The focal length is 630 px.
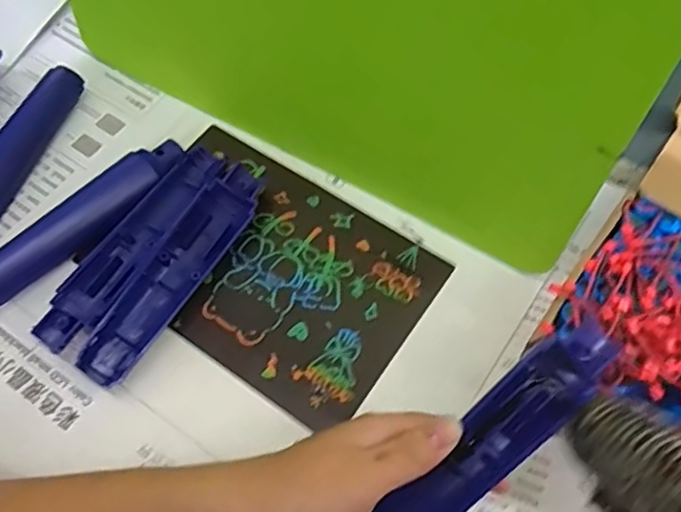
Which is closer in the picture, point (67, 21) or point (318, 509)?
point (318, 509)

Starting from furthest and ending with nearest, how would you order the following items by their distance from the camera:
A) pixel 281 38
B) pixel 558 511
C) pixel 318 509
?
1. pixel 281 38
2. pixel 558 511
3. pixel 318 509

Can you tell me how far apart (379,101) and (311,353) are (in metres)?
0.307

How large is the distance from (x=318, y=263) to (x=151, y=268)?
10.7 centimetres

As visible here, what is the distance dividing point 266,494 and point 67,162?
0.975ft

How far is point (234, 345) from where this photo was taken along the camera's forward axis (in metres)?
0.398

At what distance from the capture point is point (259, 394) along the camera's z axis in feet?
1.257

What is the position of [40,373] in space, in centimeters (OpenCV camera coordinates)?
(-18.1, 7.1, 38.3)

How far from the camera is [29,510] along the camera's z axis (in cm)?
29.9

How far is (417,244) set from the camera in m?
0.432

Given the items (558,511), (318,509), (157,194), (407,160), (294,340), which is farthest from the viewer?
(407,160)

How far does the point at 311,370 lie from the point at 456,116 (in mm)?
365

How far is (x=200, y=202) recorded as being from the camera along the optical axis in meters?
0.424

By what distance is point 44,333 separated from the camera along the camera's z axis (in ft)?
1.238

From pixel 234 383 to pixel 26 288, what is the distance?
0.149 meters

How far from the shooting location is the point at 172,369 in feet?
1.261

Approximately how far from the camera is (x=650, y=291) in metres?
0.350

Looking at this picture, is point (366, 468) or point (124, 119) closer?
point (366, 468)

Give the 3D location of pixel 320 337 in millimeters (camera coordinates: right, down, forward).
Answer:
(-12, 52, 400)

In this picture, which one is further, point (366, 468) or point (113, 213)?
point (113, 213)

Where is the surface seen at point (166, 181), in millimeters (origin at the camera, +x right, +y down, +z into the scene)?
(-122, -52, 443)

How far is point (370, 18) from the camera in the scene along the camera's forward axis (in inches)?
21.80

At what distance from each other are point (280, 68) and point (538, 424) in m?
0.359
